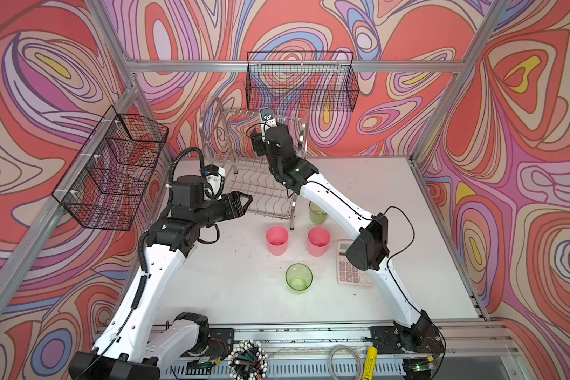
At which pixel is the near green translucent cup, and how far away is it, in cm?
(299, 276), 86.0 cm
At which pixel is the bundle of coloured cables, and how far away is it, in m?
(248, 355), 0.601 m
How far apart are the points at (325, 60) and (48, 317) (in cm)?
110.0
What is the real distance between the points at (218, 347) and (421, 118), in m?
1.166
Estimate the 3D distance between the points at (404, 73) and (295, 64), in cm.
42.4
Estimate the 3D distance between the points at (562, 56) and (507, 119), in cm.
19.0
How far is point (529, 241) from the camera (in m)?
0.696
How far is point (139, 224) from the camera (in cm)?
101.1
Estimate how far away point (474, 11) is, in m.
0.825
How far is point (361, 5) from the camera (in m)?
0.821
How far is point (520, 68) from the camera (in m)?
0.728
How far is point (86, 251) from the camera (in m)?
0.735
